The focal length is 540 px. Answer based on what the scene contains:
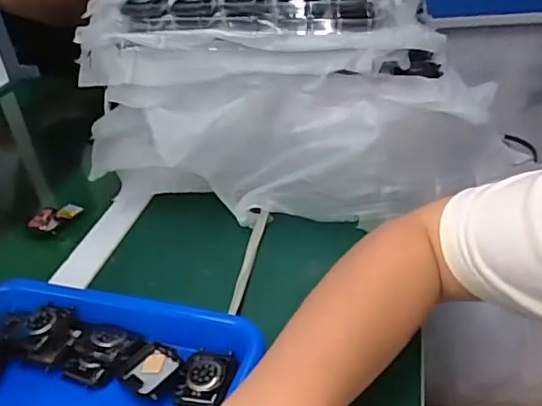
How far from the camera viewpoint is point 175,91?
482 millimetres

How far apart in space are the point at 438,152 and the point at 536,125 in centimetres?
89.5

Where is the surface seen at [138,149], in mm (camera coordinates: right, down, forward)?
(-129, -53, 533)

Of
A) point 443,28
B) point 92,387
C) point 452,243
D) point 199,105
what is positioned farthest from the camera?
point 443,28

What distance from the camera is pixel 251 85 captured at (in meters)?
0.473

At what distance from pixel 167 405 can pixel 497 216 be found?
9.32 inches

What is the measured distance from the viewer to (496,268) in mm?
316

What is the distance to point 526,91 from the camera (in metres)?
1.195

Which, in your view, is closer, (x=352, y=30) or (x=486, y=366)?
(x=352, y=30)

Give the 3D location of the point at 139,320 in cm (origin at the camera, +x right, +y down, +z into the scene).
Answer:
(-9.8, 8.6, 41.5)

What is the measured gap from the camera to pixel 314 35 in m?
0.443

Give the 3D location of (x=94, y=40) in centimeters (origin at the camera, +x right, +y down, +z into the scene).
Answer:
(-16.0, -14.8, 48.6)

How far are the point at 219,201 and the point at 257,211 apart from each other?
44 millimetres

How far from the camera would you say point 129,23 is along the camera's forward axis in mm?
485

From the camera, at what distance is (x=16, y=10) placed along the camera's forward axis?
952 millimetres

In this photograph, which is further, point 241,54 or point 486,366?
point 486,366

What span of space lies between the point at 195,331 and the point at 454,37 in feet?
2.944

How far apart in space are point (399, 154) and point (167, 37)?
0.231 metres

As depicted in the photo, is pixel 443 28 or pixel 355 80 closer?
pixel 355 80

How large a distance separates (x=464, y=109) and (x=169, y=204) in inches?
11.47

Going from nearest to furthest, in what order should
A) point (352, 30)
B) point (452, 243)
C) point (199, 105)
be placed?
point (452, 243) → point (352, 30) → point (199, 105)

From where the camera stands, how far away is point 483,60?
113.2cm

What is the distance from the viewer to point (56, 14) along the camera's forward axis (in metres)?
0.968
